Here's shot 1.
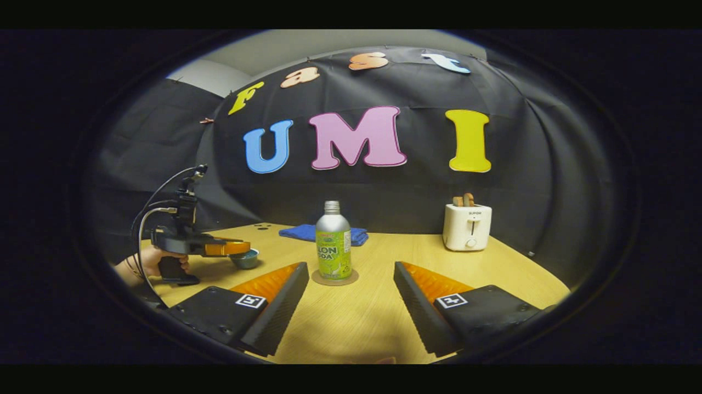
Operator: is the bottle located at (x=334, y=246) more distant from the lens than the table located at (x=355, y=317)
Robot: Yes
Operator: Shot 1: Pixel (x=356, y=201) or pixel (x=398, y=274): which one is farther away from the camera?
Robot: Pixel (x=356, y=201) is the farther one.
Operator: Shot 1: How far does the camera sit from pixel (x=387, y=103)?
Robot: The camera is 489 millimeters from pixel (x=387, y=103).
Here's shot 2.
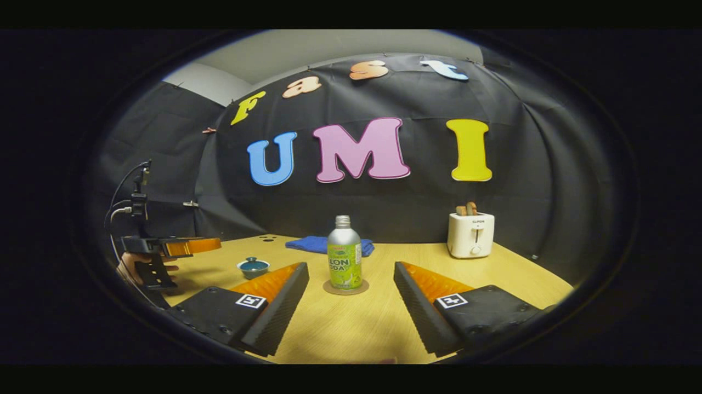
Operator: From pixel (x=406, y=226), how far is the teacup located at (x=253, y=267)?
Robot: Straight line: 547 millimeters.
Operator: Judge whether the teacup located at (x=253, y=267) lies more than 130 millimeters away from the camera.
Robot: Yes
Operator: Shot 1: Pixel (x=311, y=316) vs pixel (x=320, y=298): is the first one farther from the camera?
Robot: No
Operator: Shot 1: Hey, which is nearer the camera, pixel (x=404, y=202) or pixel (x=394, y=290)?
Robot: Pixel (x=394, y=290), it seems.
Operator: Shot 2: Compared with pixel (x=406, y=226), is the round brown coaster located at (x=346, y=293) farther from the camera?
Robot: No
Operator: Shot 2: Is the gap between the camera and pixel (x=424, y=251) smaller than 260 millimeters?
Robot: No
